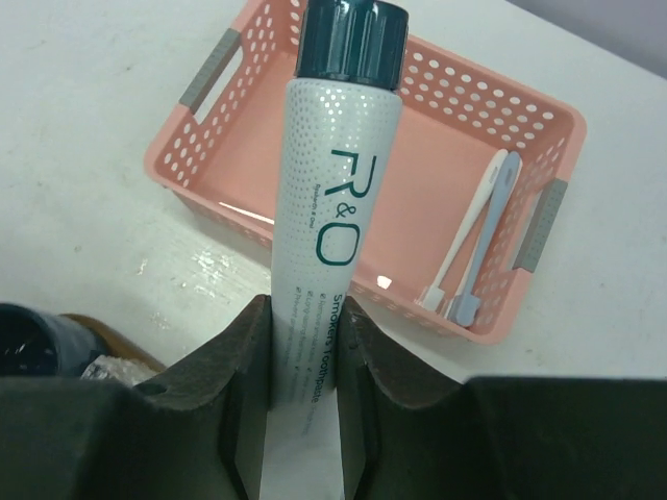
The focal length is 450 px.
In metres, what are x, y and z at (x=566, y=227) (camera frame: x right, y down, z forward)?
(0.218, -0.021, 0.434)

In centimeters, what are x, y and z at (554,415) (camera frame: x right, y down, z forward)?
(1.6, 1.2, 3.3)

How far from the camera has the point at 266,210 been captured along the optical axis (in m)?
0.42

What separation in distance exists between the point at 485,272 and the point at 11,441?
388 millimetres

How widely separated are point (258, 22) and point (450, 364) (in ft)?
1.12

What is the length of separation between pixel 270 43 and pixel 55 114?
0.22 metres

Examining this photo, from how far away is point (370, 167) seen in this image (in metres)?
0.11

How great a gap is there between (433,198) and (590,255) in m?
0.15

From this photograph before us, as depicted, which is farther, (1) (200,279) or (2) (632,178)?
(2) (632,178)

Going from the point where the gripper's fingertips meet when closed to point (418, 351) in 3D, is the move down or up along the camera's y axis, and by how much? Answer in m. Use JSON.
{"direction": "down", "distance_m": 0.070}

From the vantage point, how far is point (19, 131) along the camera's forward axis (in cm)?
42.3

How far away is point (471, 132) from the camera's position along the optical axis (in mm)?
441

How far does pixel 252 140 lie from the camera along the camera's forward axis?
43.4 centimetres

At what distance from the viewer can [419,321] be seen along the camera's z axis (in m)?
0.36

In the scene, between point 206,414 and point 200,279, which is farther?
point 200,279

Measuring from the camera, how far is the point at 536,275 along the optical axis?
420mm

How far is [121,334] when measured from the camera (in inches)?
14.96

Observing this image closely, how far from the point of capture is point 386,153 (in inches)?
4.53

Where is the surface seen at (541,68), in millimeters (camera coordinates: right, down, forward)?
(216, -190, 478)

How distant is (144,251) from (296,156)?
333 millimetres

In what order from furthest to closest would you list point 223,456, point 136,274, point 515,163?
point 515,163
point 136,274
point 223,456

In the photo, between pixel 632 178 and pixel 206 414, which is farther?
pixel 632 178

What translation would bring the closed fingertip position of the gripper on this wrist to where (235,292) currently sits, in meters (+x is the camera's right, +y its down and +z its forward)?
(-0.077, 0.019, 0.248)

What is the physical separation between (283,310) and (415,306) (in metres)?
0.21

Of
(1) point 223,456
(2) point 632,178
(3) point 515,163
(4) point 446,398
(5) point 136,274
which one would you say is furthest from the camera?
(2) point 632,178

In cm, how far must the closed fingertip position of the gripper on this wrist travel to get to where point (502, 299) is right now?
22.4

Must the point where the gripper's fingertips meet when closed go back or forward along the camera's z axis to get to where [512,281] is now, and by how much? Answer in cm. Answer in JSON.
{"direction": "forward", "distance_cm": 18.1}
